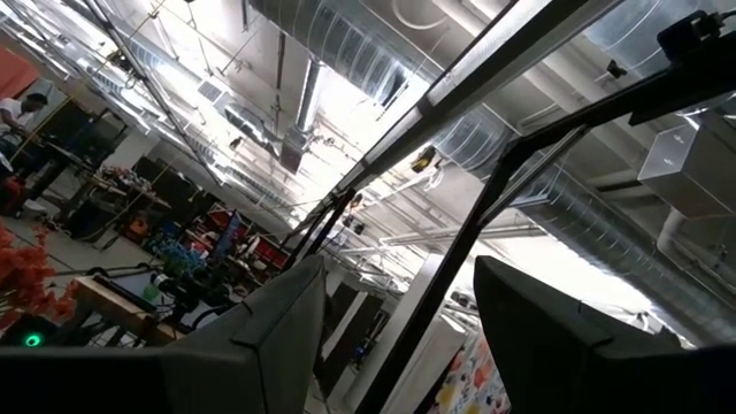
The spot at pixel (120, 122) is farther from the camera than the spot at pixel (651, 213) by 2.69m.
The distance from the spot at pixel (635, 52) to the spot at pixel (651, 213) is 1.82m.
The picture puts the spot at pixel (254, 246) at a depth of 5.41m.
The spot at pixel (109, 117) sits 5.28m from the camera.
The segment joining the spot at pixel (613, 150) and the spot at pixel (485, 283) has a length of 2.54m.
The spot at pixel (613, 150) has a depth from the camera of 2.18m.
